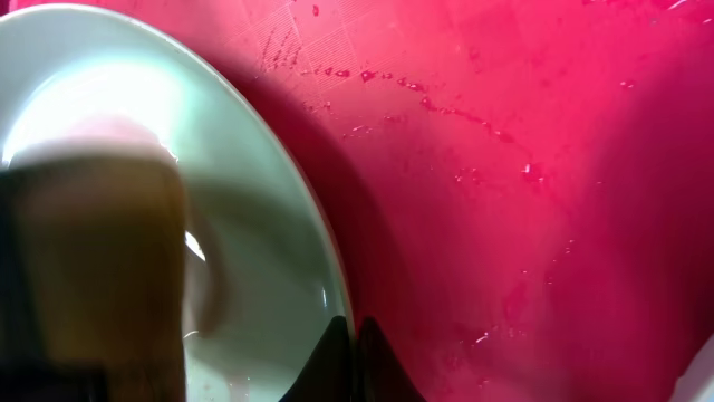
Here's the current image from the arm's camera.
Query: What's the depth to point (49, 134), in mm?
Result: 133 millimetres
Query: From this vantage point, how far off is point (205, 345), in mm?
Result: 123 millimetres
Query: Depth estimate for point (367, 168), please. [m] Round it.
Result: 0.10 metres
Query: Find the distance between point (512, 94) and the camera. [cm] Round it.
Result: 8 centimetres
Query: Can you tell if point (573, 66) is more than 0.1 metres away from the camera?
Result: no
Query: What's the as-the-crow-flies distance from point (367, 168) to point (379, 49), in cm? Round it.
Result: 3 centimetres
